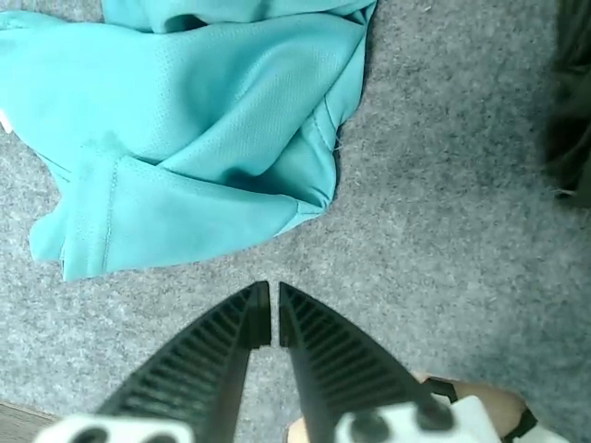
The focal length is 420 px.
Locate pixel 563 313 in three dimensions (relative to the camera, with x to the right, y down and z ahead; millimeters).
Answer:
(130, 45, 198)

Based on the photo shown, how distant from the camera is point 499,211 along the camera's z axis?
0.188 m

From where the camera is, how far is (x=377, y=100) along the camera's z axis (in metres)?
0.181

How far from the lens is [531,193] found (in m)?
0.187

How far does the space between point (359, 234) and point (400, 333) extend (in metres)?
0.056

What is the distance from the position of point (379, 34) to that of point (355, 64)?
0.019 m

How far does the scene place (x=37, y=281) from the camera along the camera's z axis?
0.704 feet

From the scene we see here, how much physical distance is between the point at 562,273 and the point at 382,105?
0.112 meters

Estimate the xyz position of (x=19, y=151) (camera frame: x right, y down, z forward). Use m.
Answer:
(-0.121, -0.030, 0.190)

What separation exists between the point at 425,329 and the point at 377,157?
0.294 ft

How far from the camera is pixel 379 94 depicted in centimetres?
18.1

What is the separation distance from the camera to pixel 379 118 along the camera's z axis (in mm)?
182

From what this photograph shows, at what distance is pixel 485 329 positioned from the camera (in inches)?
8.10

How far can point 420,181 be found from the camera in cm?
18.6

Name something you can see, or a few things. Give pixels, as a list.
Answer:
- teal shirt (202,137)
